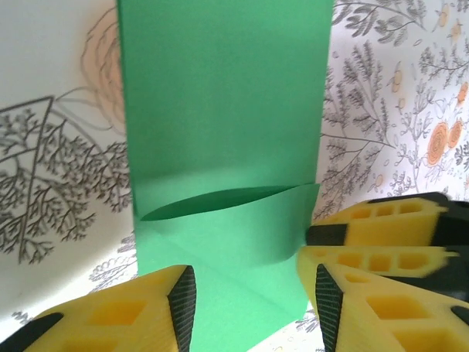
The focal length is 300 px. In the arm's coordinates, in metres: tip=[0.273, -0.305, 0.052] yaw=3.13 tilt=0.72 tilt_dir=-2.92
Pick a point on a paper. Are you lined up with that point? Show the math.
Paper: at (225, 97)
Spot straight below the gripper: (195, 232)
Error right in the picture ~ 0.016 m
Error up in the picture ~ 0.051 m
Picture right, in the arm's axes = (cos(yaw), sin(yaw)) = (cos(3.13), sin(3.13)) = (-1.000, 0.012)
Picture up, in the arm's axes = (-sin(yaw), cos(yaw)) = (-0.012, -1.000)
Move = error right * picture right + error up * picture up = 0.016 * (-1.000, 0.012) + 0.051 * (-0.012, -1.000) = (-0.017, -0.051) m
New position = tip + move = (0.273, -0.305) + (-0.017, -0.051) = (0.256, -0.356) m
Distance to move = sqrt((-0.017)**2 + (-0.051)**2) = 0.054 m
Lined up (within 0.02 m)? 0.054 >= 0.02, so no
